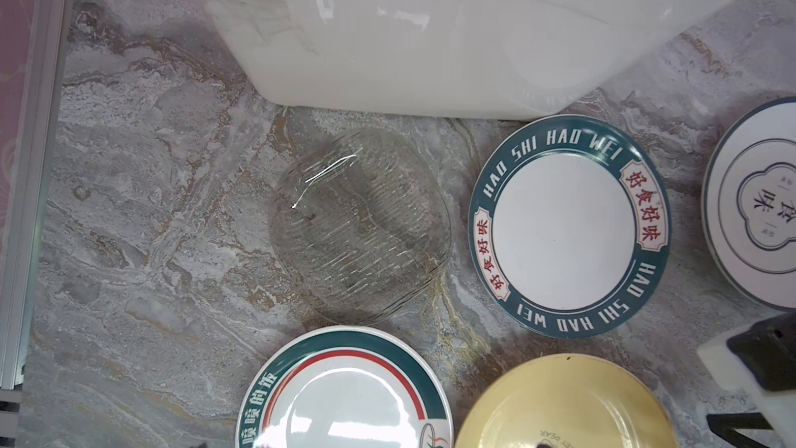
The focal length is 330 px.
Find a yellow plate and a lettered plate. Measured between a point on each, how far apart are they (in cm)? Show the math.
Yellow plate: at (571, 401), depth ≈ 30.4 cm
Lettered plate: at (567, 215), depth ≈ 30.0 cm
Offset in the image plane ≈ 15.9 cm
Depth offset = 30.4 − 30.0 = 0.4 cm
Total distance = √(offset in the image plane² + depth offset²) = √(15.9² + 0.4²) = 15.9 cm
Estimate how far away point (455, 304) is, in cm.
30.0
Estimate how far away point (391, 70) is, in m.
0.21
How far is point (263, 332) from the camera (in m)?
0.29
